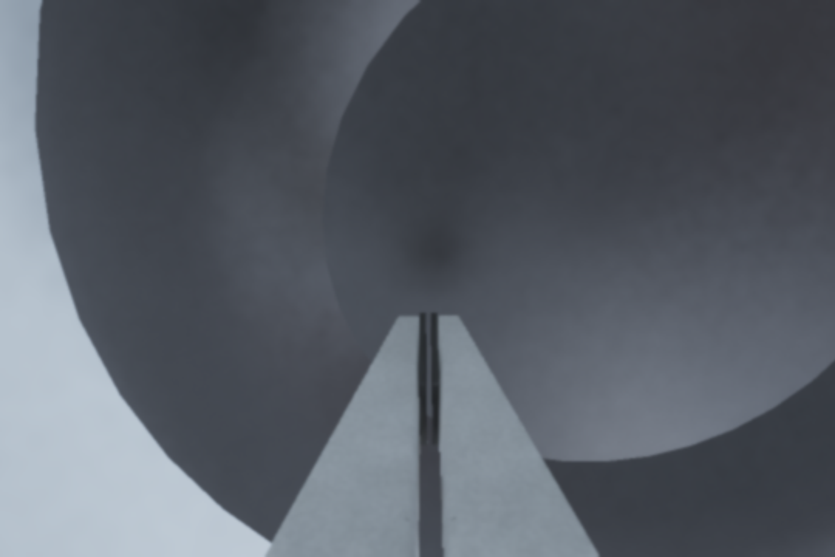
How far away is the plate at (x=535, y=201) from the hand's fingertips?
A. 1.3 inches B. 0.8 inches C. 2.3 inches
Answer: A
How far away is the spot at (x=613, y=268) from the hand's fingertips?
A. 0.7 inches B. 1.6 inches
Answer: B
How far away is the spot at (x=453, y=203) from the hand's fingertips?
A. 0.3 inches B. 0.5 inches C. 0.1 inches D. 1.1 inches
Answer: D
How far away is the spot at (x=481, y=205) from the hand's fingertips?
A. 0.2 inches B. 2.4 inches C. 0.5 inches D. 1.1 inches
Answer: D
